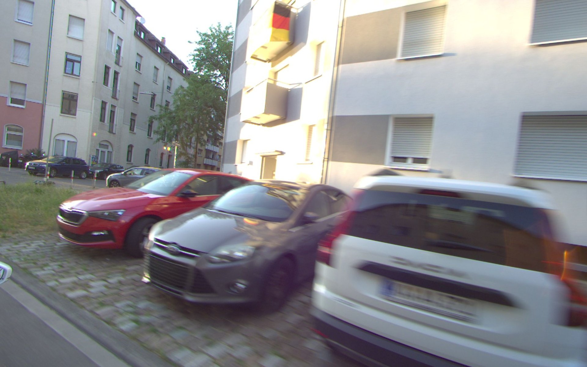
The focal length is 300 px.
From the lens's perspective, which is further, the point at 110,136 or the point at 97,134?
the point at 110,136

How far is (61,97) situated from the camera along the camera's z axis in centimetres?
2774

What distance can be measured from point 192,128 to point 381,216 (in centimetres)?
2442

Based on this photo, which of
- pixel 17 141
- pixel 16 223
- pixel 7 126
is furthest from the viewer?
pixel 17 141

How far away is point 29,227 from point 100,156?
28.9 metres

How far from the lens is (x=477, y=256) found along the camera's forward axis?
2099 mm

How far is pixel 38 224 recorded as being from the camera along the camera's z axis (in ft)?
21.0

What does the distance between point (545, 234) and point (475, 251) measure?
524mm

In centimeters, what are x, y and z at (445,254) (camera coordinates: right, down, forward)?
(165, 66, 330)

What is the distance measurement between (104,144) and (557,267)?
36.7 metres

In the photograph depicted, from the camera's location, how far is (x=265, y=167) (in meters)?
13.7

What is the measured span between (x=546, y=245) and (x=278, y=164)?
10667 mm

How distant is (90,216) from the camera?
4.49 meters

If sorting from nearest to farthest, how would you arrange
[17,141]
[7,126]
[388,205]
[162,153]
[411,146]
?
[388,205] → [411,146] → [7,126] → [17,141] → [162,153]

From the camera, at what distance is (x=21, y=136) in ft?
87.7

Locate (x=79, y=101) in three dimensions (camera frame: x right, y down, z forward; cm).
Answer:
(-2023, -816, 2829)

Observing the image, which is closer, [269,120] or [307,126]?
[307,126]

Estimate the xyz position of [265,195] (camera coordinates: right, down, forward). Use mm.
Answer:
(-429, 56, 4435)

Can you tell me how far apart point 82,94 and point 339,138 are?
1174 inches

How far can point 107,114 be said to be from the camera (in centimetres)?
3105

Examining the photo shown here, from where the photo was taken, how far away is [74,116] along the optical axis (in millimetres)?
28421

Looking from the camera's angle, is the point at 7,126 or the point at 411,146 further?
the point at 7,126

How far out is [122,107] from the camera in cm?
3306
